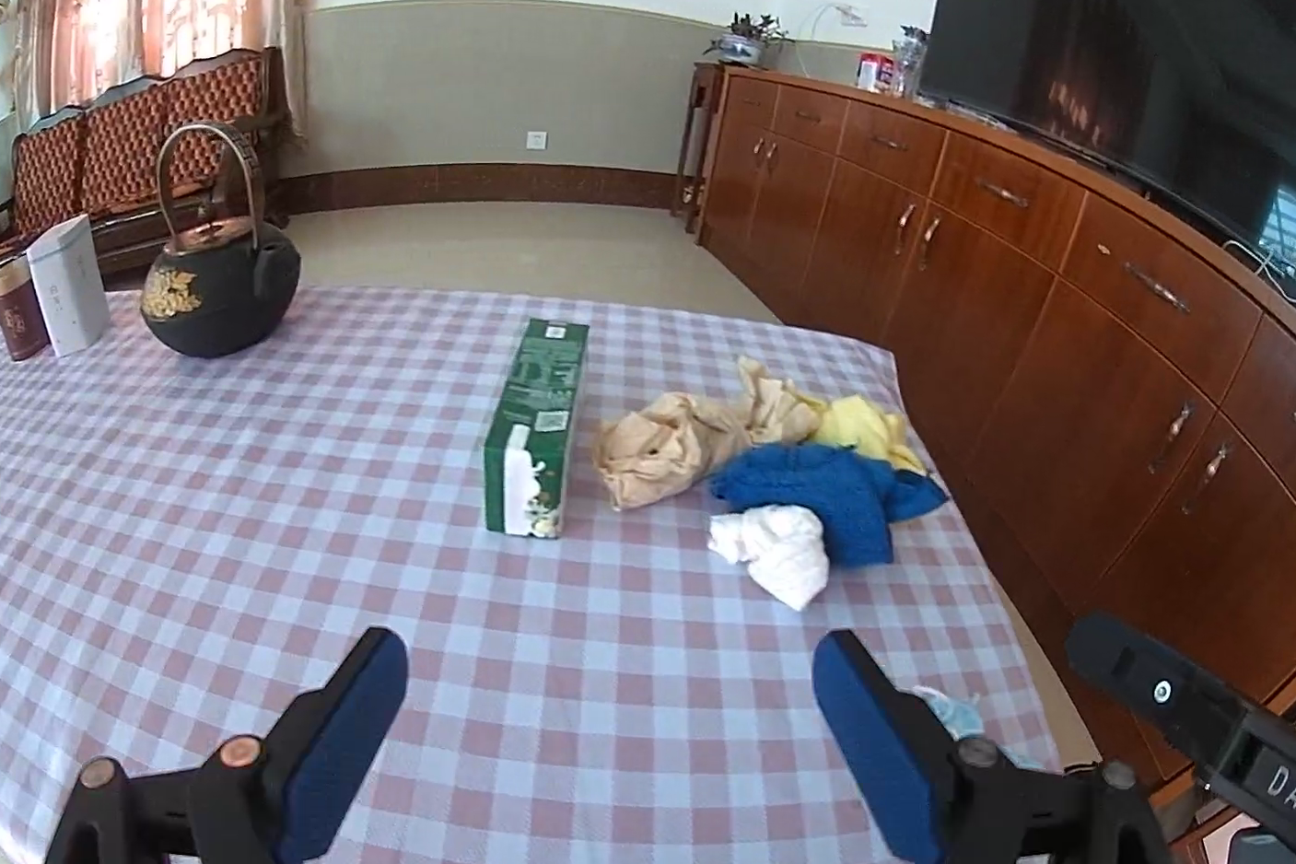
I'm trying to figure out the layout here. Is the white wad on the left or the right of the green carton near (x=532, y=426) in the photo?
right
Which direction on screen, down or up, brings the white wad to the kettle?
up
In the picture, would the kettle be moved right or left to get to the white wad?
right
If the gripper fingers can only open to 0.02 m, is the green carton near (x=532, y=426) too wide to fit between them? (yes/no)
yes
